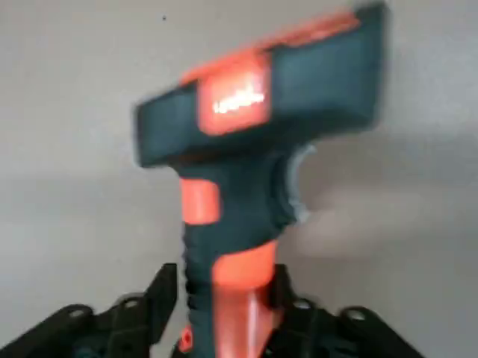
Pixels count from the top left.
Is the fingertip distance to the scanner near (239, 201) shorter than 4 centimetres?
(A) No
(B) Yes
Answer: A
